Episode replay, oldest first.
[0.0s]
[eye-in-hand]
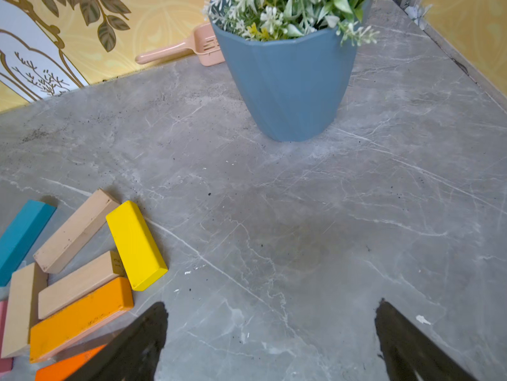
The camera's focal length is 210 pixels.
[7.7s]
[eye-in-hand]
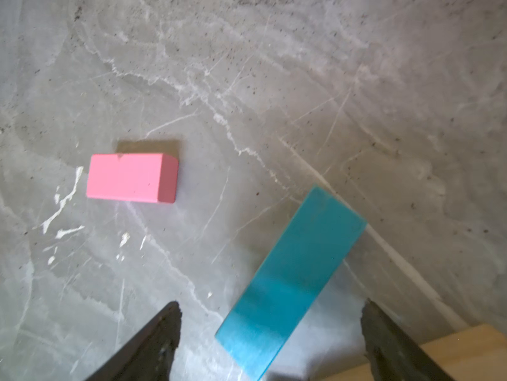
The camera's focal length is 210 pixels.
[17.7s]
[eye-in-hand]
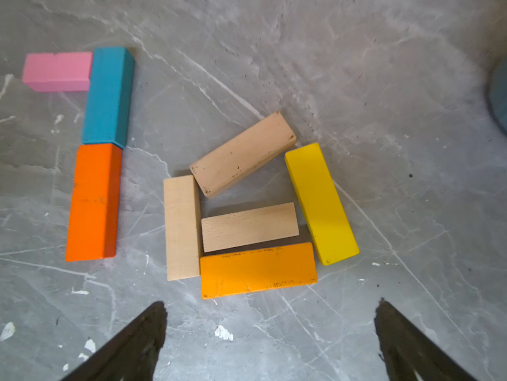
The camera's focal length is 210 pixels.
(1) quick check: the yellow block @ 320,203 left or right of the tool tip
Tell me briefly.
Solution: I'd say right.
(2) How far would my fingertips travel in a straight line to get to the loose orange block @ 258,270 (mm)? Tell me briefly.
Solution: It's 73 mm.
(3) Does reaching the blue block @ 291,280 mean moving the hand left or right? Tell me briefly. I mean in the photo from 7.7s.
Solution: Right, I think.
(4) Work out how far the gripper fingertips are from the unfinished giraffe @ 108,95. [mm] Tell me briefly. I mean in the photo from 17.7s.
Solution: That's about 221 mm.
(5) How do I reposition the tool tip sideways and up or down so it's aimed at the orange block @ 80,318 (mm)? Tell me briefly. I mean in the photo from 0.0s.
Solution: Correction is 176 mm left and 100 mm down.
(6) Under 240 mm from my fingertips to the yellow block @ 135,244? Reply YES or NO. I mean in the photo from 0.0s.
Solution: YES.
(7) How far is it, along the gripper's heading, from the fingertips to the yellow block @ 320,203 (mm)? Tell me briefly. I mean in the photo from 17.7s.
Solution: Approx. 93 mm.
